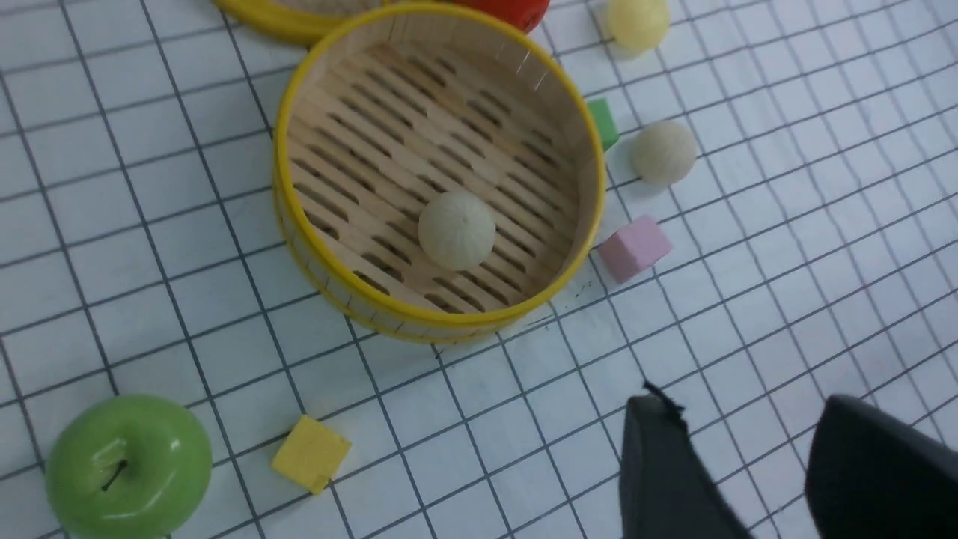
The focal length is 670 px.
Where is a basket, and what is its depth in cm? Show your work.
Pixel: (329, 285)
Edges: (273, 174), (606, 174)
Apparent size = 606 - 273 = 333 px
Real size ~ 22.6 cm
Distance = focal length * real size / apparent size = 670 * 22.6 / 333 = 45.5 cm
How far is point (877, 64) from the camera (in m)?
0.704
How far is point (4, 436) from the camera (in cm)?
38.7
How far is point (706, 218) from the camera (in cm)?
58.1
